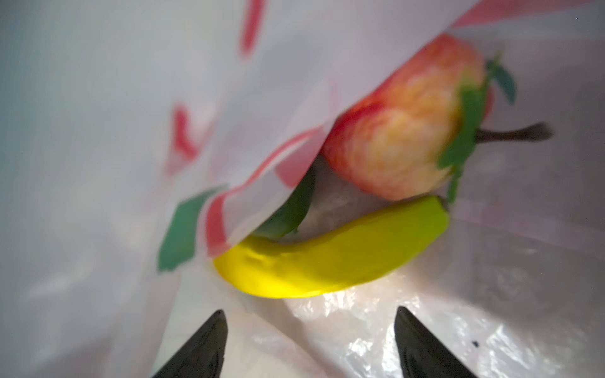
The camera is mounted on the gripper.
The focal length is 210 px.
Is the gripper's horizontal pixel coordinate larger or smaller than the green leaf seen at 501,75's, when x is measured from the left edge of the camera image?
Smaller
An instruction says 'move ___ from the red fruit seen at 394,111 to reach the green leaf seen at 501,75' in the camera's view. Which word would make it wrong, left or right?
Left
